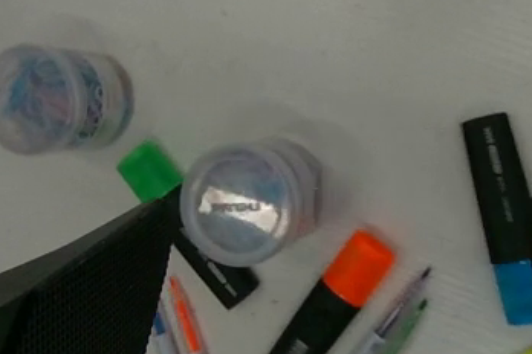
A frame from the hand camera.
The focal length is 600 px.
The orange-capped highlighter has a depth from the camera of 31.2 cm.
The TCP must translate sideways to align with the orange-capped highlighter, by 0.2 cm to the left.
